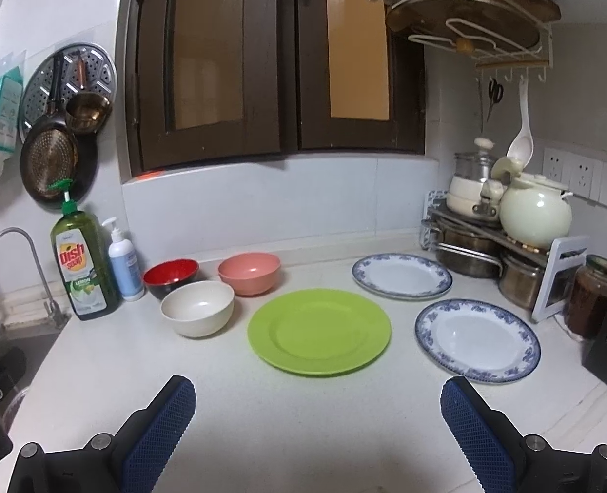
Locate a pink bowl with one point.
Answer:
(249, 271)

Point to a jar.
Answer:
[588,296]

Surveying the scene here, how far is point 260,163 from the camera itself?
586 mm

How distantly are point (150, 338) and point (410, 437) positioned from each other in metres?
0.407

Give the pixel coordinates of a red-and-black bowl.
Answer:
(172, 277)

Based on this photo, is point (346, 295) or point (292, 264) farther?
point (292, 264)

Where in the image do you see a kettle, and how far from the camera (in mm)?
(537,211), 377 mm

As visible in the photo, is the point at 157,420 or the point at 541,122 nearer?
the point at 157,420

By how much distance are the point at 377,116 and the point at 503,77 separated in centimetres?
32.5

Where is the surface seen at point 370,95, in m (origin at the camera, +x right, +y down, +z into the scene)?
(0.157, -0.373, 0.658)

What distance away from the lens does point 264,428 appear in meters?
0.271

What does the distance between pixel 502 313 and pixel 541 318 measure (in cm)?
8.0

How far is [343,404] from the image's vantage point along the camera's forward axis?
29.9 centimetres

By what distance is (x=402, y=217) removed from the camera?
0.703 metres

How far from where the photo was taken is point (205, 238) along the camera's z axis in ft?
2.001

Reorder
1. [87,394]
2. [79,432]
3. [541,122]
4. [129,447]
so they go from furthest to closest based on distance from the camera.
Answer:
[541,122]
[87,394]
[79,432]
[129,447]

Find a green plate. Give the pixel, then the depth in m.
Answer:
(319, 331), 0.426 m

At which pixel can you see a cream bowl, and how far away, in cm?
[197, 308], 48.1 cm

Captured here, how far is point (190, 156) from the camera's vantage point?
0.567 metres

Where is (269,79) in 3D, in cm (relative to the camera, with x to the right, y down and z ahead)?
(-6.5, -31.5, 49.9)

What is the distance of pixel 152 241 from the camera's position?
0.582 meters

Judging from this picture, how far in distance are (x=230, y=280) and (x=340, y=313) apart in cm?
19.4

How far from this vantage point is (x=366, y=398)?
11.96 inches
